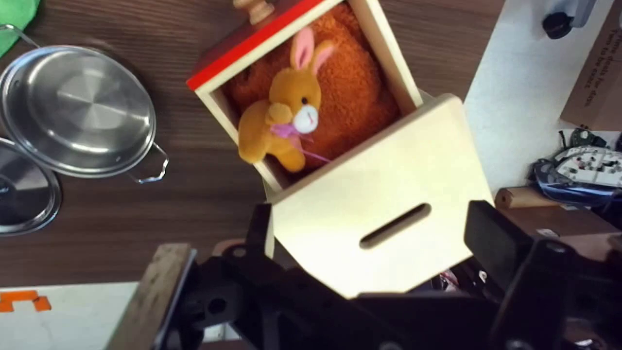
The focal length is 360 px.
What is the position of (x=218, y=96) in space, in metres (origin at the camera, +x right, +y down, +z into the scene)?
(-0.056, -0.048, 0.216)

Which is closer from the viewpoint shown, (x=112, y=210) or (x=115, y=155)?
(x=115, y=155)

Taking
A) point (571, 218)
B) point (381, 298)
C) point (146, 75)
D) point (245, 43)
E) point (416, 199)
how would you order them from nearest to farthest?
point (381, 298) < point (245, 43) < point (416, 199) < point (146, 75) < point (571, 218)

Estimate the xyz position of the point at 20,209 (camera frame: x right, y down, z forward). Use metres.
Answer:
(-0.262, 0.030, 0.321)

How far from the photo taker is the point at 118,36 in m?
0.270

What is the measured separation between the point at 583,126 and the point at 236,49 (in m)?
1.479

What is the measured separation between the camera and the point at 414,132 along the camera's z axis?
20.5cm

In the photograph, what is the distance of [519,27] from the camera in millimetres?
1131

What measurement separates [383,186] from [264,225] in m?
0.109

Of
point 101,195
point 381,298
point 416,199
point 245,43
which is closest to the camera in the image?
point 381,298

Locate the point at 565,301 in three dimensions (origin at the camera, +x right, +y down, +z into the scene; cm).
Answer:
(6.0, 3.0, 8.4)

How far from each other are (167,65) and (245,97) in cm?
10.2

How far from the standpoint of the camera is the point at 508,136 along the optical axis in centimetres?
134.0

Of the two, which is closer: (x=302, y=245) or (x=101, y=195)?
(x=302, y=245)

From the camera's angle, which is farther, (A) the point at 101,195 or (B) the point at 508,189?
(B) the point at 508,189

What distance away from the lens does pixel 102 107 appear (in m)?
0.290

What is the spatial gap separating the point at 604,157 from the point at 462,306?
5.689 ft

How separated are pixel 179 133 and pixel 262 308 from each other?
0.260 m

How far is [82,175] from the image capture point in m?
0.292

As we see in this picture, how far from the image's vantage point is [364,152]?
0.207 meters

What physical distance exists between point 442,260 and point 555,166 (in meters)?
1.458

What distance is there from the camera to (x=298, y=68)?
208 mm

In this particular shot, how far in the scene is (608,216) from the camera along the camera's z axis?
1.456m
